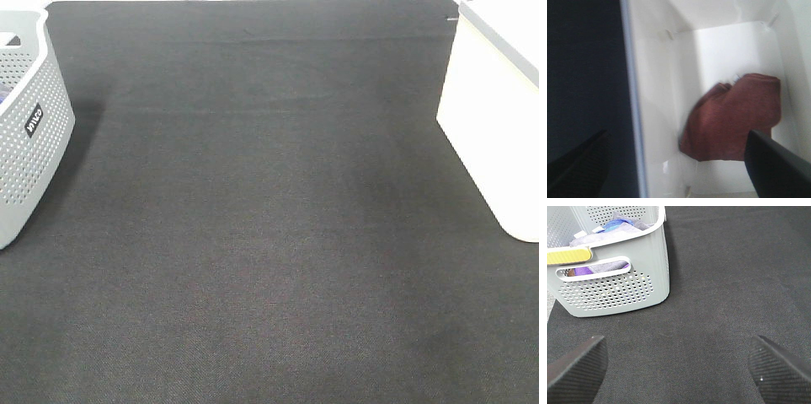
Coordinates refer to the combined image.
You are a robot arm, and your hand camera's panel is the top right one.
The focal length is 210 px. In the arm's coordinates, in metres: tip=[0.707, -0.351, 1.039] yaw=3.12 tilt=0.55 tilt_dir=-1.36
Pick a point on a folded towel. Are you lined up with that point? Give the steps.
Folded towel: at (735, 117)
Where the gripper would land: (696, 132)
Offset right in the image ≈ 0.072 m
Offset up in the image ≈ 0.029 m
Image right, in the arm's axes = (cos(yaw), sin(yaw)) = (cos(3.12), sin(3.12)) = (-1.000, 0.022)
Image up, in the arm's axes = (-sin(yaw), cos(yaw)) = (-0.022, -1.000)
Move = offset right × image right + offset up × image up = 0.072 × (-1.000, 0.022) + 0.029 × (-0.022, -1.000) = (-0.073, -0.027) m
New position = tip + move = (0.707, -0.351) + (-0.073, -0.027) = (0.634, -0.378) m
Length of the move = √((-0.073)² + (-0.027)²) = 0.078 m
Lined up (within 0.02 m)? 0.078 ≥ 0.02, so no
